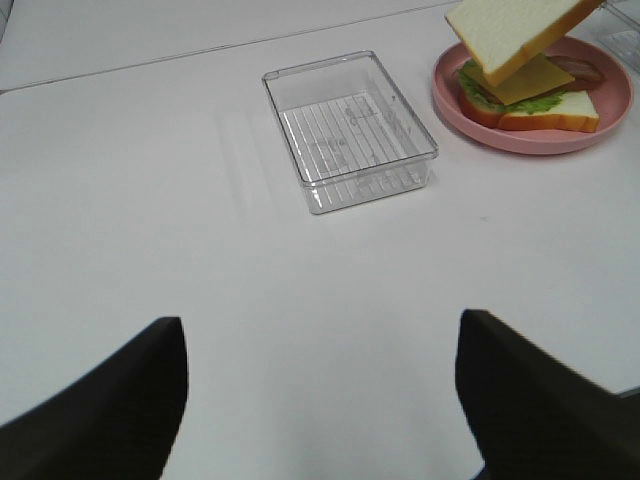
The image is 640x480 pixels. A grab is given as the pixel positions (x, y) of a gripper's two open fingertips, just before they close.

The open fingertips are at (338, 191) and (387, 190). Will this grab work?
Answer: No

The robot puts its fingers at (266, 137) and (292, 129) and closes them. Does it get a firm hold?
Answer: Yes

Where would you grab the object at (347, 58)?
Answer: [[383, 133], [426, 121]]

